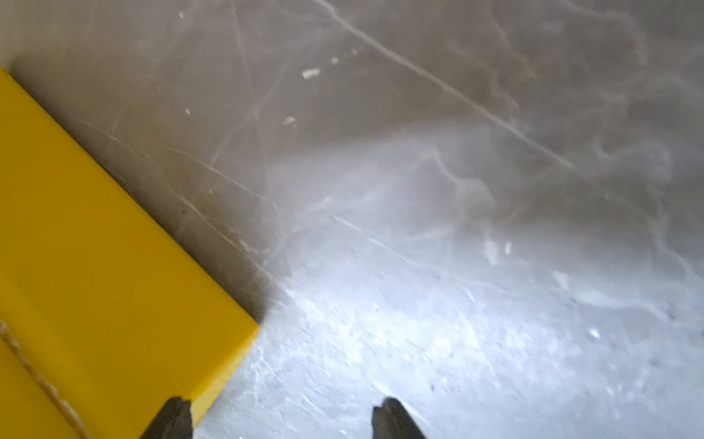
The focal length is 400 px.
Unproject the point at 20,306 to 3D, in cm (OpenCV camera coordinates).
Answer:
(-10.6, 2.7, 11.4)

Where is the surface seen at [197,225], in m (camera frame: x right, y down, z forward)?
(-0.069, 0.002, 0.171)

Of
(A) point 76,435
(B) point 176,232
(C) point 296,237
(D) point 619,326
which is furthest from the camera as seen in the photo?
(B) point 176,232

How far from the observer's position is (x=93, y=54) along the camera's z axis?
0.163 m

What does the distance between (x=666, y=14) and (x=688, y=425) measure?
0.333 ft

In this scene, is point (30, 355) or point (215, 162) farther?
point (215, 162)

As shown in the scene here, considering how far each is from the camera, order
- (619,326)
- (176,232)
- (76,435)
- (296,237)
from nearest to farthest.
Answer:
(76,435) < (619,326) < (296,237) < (176,232)

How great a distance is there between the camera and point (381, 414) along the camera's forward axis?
92 mm

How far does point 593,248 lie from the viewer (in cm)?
12.6

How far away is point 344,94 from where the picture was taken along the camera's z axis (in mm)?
133

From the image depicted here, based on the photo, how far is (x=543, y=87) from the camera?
0.382 feet

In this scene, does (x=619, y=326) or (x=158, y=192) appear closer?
(x=619, y=326)

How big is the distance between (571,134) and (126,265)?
153mm

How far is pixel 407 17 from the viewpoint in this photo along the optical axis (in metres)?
0.121

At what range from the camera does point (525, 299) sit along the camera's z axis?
13.7 cm

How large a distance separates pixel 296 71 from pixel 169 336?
0.329 ft

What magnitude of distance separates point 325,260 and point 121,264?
81mm

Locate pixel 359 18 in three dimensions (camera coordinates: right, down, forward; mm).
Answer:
(2, -58, 125)

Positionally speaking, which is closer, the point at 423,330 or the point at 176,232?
the point at 423,330

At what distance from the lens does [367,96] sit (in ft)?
0.431

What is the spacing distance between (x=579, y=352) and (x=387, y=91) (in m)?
0.091

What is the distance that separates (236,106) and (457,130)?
0.257 ft

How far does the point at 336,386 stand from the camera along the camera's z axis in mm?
172
